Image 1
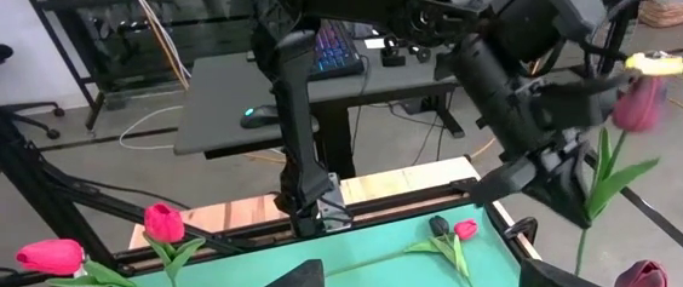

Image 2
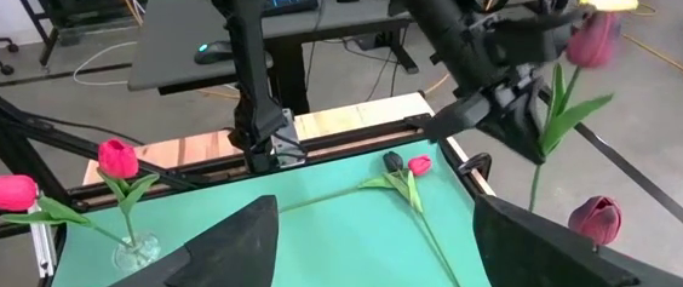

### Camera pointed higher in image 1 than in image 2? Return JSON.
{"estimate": "yes"}

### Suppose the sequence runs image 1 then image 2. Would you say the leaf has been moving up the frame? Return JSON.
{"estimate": "yes"}

